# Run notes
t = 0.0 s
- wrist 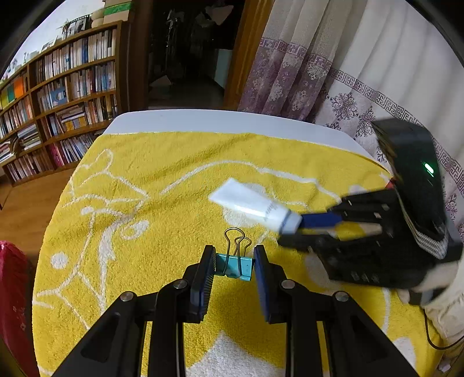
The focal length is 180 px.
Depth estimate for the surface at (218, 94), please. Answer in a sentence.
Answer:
It's about 259.4cm away.
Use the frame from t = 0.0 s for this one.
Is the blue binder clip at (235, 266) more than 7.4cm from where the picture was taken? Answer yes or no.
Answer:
Yes.
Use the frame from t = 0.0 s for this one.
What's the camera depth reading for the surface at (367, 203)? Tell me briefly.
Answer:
Around 14.3cm.
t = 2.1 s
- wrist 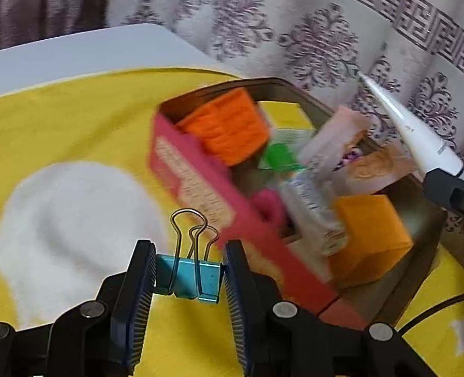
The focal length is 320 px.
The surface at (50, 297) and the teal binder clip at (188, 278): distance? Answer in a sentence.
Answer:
I'd say 12.2cm.
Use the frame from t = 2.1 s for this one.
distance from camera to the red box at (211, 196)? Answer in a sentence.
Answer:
It's about 22.4cm away.
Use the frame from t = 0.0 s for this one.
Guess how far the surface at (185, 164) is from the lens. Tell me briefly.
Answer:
23.5cm, roughly.
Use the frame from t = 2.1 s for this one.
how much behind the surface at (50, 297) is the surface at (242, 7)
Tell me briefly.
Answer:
22.2cm behind.
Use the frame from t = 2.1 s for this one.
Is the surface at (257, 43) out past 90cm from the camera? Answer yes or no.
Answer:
No.
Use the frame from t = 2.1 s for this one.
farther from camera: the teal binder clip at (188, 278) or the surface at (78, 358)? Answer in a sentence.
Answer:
The teal binder clip at (188, 278) sits farther back.
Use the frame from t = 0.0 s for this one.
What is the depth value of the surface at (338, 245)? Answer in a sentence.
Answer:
It's roughly 11.7cm from the lens.
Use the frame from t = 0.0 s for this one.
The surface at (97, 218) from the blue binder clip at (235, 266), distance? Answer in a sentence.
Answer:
That's roughly 15.5cm.
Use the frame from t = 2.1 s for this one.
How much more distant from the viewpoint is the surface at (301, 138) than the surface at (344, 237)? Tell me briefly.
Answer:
8.0cm, approximately.
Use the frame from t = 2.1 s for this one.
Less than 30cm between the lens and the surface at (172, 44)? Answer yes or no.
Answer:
No.
